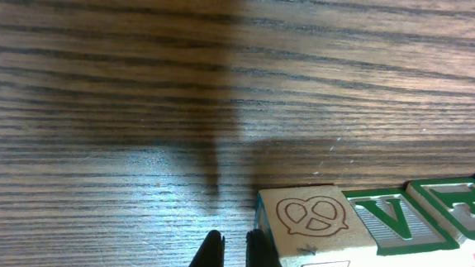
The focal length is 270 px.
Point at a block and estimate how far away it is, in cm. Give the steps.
Location: (308, 219)
Edge pixels: (274, 245), (373, 239)
Apparent size = √((373 − 274)² + (245 − 239)²) = 99 px
Real size ≈ 3.1 cm
Distance from the camera = focal length × real size / apparent size = 270 × 3.1 / 99 = 8.5 cm
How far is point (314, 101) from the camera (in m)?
0.08
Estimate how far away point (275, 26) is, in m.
0.07
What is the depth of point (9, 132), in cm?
7.7
